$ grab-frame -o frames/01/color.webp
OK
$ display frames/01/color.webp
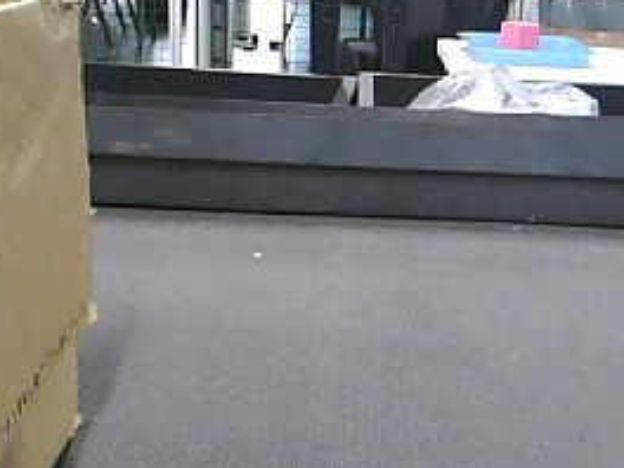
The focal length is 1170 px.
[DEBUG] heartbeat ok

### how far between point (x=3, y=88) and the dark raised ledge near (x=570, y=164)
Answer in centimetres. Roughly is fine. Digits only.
57

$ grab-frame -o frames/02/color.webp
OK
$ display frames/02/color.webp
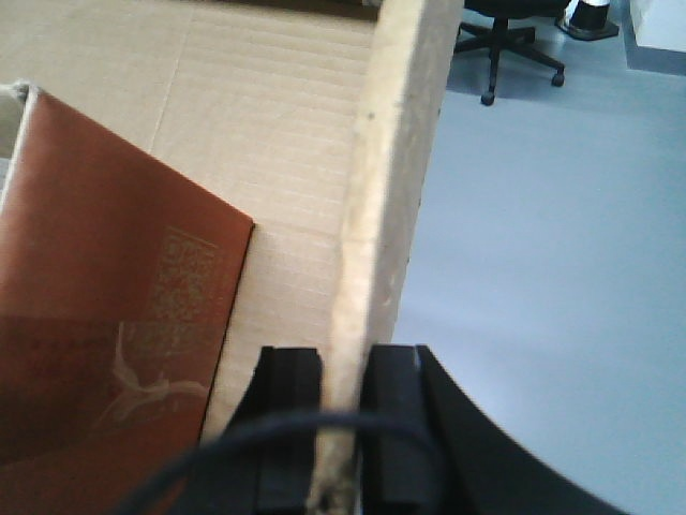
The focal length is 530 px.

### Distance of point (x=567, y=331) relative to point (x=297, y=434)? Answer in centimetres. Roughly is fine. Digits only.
119

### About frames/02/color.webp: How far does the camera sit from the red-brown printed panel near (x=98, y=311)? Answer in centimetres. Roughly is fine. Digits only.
18

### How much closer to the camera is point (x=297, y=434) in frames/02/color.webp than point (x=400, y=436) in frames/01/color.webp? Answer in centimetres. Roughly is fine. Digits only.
44

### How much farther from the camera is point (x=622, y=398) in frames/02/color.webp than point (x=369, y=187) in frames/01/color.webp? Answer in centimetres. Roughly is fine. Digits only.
15

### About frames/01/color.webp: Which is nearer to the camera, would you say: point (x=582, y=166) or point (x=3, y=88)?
point (x=3, y=88)

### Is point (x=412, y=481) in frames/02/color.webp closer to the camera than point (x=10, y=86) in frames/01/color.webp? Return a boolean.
true

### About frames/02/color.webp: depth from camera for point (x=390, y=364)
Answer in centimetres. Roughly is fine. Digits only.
11

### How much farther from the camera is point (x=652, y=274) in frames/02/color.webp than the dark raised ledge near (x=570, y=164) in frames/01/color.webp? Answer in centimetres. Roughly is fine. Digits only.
34

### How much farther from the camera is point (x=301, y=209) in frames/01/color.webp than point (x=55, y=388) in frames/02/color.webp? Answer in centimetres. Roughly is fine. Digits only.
73

